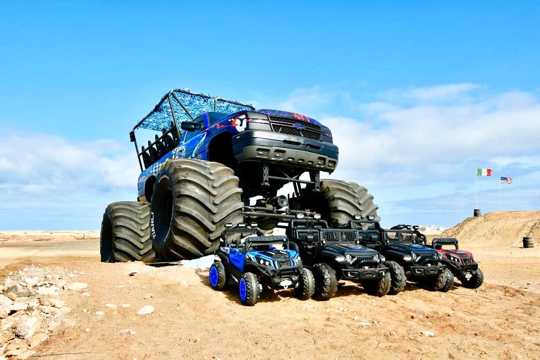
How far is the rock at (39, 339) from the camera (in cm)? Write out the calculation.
Edges: (28, 345), (46, 333)
True size: about 24.2 cm
Size in the image = sqrt((46 - 28)^2 + (345 - 333)^2) = 22 px
Focal length: about 410 px
Distance from the camera = focal length * true size / size in the image = 410 * 24.2 / 22 = 451.0 cm
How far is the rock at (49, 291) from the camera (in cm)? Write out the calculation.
Edges: (36, 291), (59, 291)
True size: about 33.7 cm
Size in the image = 59 - 36 = 23 px
Distance from the camera = focal length * true size / size in the image = 410 * 33.7 / 23 = 600.7 cm
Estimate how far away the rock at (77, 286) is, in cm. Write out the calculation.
Edges: (64, 285), (87, 287)
True size: about 35.4 cm
Size in the image = sqrt((87 - 64)^2 + (287 - 285)^2) = 23 px
Distance from the camera = focal length * true size / size in the image = 410 * 35.4 / 23 = 631.0 cm
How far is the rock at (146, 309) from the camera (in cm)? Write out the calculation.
Edges: (136, 312), (154, 308)
True size: about 25.0 cm
Size in the image = sqrt((154 - 136)^2 + (312 - 308)^2) = 18 px
Distance from the camera = focal length * true size / size in the image = 410 * 25.0 / 18 = 569.4 cm
